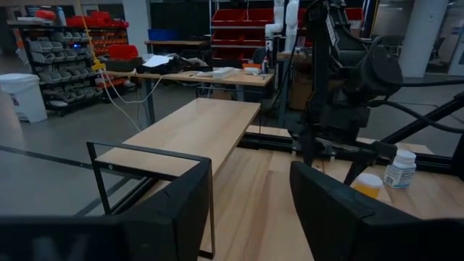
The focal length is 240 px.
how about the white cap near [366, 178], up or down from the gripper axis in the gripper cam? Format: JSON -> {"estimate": "down"}
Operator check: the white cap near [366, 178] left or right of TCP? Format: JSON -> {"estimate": "right"}
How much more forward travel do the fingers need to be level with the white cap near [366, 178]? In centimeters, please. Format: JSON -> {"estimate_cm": 31.4}
